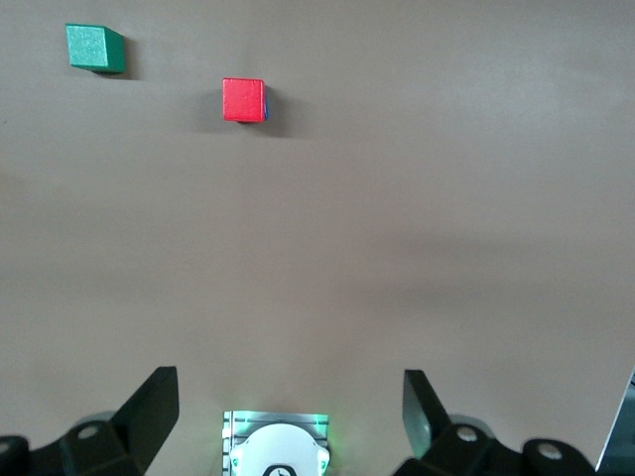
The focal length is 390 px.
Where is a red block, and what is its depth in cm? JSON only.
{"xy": [243, 99], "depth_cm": 47.6}
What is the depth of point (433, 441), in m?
0.11
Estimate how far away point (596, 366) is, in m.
0.72
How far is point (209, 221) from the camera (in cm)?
60.8
